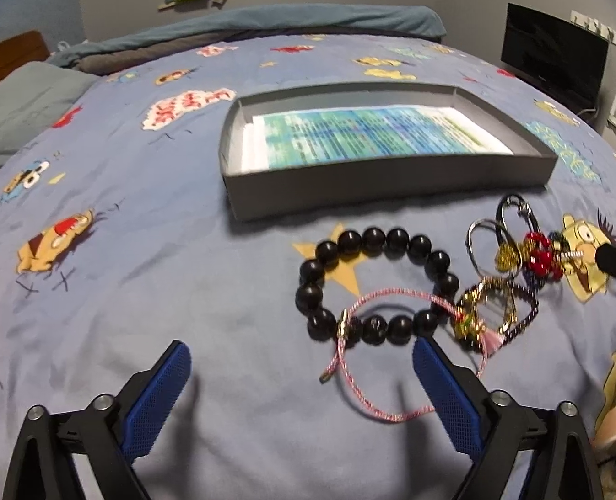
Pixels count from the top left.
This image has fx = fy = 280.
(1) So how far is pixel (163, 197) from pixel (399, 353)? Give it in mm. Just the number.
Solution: 213
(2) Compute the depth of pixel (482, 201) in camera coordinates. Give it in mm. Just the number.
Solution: 187
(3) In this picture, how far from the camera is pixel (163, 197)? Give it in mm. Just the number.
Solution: 215
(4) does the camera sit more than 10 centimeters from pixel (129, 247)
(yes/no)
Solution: yes
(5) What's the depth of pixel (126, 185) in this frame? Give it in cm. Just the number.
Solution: 23.8
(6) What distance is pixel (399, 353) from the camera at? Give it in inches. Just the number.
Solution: 5.3
